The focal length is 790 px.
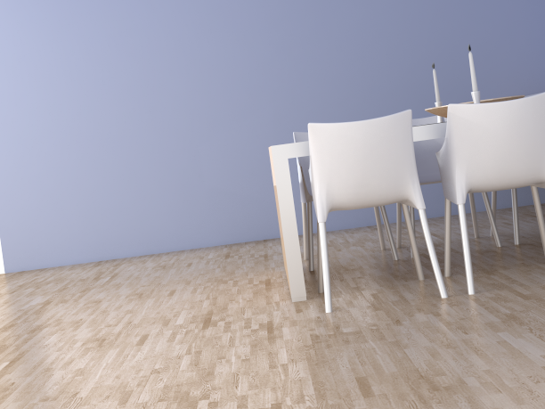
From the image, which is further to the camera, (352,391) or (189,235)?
(189,235)

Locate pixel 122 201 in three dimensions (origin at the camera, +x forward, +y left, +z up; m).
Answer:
(6.30, 1.21, 0.02)

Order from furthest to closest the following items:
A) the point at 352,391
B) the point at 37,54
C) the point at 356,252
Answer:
the point at 37,54, the point at 356,252, the point at 352,391

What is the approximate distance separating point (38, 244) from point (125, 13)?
1.99 metres

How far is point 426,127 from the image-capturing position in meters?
3.60

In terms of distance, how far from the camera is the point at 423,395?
216cm

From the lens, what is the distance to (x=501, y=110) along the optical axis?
3.30 metres

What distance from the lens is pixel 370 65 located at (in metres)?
6.26

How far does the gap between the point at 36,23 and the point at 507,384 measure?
5.13 metres

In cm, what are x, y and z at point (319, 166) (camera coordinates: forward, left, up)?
(338, -20, 16)

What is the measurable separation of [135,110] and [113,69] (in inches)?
15.0

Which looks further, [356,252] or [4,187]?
[4,187]

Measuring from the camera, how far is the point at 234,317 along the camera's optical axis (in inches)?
136

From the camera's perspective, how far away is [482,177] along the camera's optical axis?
11.2 feet

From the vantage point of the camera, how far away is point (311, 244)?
176 inches

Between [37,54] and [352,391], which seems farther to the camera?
[37,54]

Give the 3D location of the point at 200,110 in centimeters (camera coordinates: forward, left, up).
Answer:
(627, 57, 75)

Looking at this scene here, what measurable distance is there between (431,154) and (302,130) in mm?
1640

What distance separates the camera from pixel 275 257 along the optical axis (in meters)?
5.19

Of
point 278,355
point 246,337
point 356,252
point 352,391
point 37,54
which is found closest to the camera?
point 352,391

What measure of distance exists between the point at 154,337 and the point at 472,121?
1594 mm

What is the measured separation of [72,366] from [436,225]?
348cm

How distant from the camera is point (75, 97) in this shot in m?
6.24
